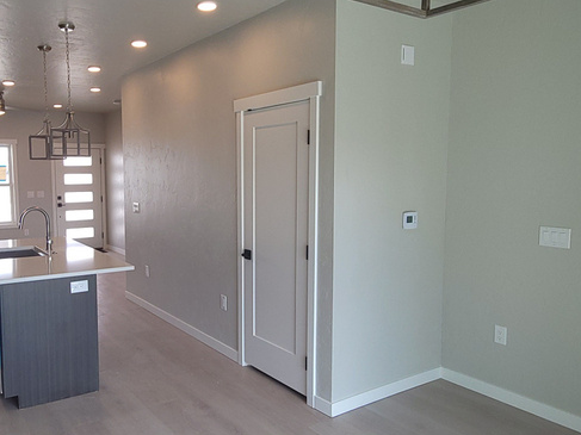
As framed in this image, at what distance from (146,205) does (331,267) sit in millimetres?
2787

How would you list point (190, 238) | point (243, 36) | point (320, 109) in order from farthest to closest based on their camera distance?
1. point (190, 238)
2. point (243, 36)
3. point (320, 109)

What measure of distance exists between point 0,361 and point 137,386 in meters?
0.96

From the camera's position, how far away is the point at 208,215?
4.18 meters

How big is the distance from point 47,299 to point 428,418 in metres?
2.57

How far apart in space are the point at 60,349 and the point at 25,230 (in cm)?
576

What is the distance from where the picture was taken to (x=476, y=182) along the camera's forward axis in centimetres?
364

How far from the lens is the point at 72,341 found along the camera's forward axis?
3.20 meters

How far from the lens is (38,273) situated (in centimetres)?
300

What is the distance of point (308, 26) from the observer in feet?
10.4

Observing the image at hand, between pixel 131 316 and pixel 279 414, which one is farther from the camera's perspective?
pixel 131 316

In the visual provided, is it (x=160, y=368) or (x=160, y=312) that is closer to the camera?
(x=160, y=368)

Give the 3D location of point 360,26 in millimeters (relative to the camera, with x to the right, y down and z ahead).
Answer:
(386, -1163, 3134)

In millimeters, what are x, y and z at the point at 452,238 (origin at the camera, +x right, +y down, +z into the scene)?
(1097, 155, 3796)

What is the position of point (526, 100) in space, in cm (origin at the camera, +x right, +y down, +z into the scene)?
(140, -72, 338)

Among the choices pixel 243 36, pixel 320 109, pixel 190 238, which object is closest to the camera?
pixel 320 109

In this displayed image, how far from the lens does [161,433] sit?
2.83 m

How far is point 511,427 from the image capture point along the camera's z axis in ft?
10.7

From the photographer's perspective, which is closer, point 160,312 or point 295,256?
point 295,256

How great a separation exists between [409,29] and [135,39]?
2171 millimetres

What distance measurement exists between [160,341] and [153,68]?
8.93 ft

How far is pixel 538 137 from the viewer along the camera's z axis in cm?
335

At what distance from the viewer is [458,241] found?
3762 mm
